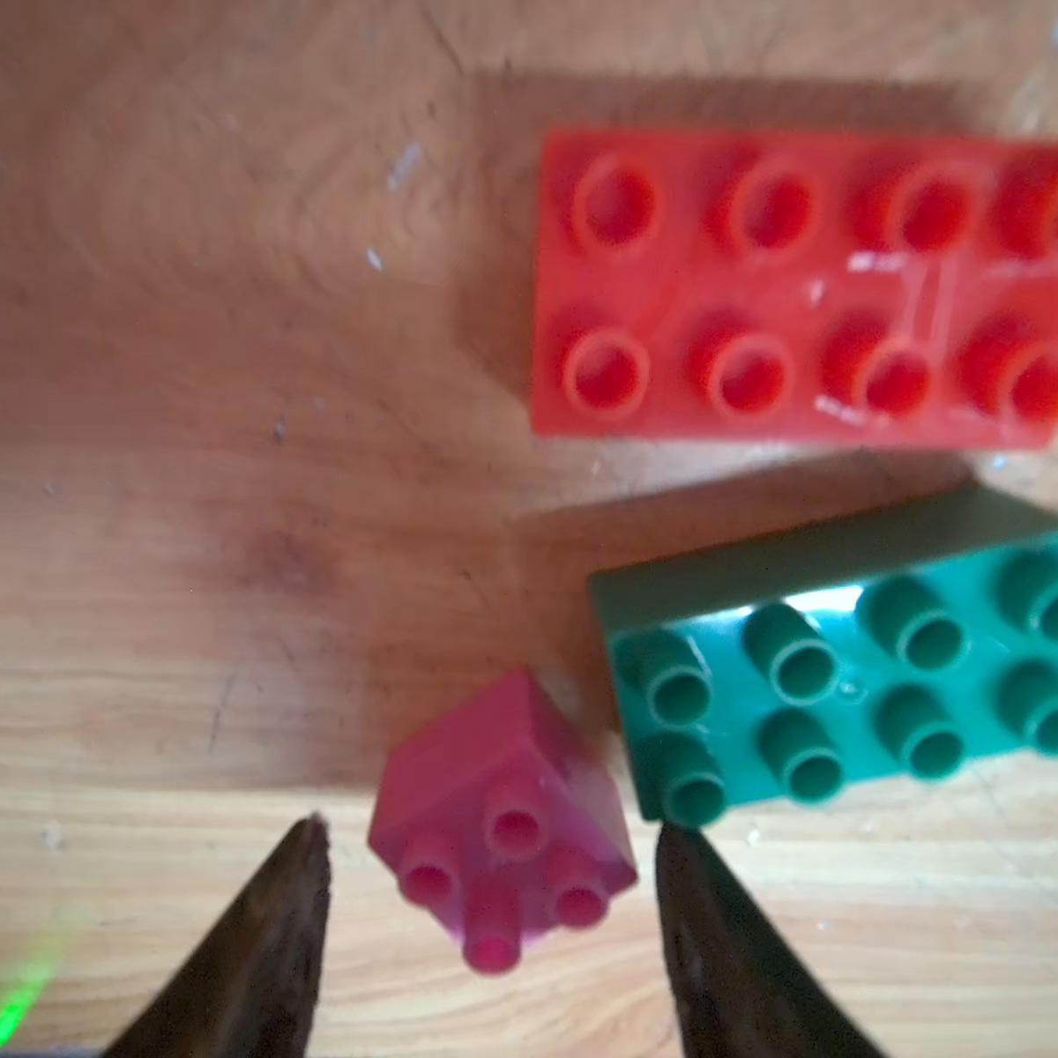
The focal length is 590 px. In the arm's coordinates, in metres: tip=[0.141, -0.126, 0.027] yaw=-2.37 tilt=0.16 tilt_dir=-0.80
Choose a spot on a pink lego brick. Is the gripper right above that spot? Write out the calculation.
Pink lego brick: pixel (498, 835)
Where the gripper would land: (482, 846)
Offset right in the picture ≈ 0.003 m
Offset up in the picture ≈ 0.011 m
Picture right, in the arm's axes = (cos(yaw), sin(yaw)) = (cos(-2.37), sin(-2.37)) = (-0.717, -0.697)
Picture up, in the arm's axes = (-sin(yaw), cos(yaw)) = (0.697, -0.717)
Move = offset right · picture right + offset up · picture up = 0.003 · (-0.717, -0.697) + 0.011 · (0.697, -0.717) = (0.006, -0.010) m
Target = tip + move = (0.141, -0.126) + (0.006, -0.010) = (0.147, -0.136) m
Length of the move = √(0.006² + (-0.010)²) = 0.012 m
Lined up (within 0.02 m)? 0.012 < 0.02, so yes
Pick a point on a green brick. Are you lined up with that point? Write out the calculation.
Green brick: pixel (827, 655)
Where the gripper would land: (482, 846)
Offset right in the picture ≈ 0.046 m
Offset up in the picture ≈ 0.036 m
Picture right, in the arm's axes = (cos(yaw), sin(yaw)) = (cos(-2.37), sin(-2.37)) = (-0.717, -0.697)
Picture up, in the arm's axes = (-sin(yaw), cos(yaw)) = (0.697, -0.717)
Move = offset right · picture right + offset up · picture up = 0.046 · (-0.717, -0.697) + 0.036 · (0.697, -0.717) = (-0.008, -0.058) m
Target = tip + move = (0.141, -0.126) + (-0.008, -0.058) = (0.133, -0.184) m
Length of the move = √((-0.008)² + (-0.058)²) = 0.059 m
Lined up (within 0.02 m)? 0.059 ≥ 0.02, so no
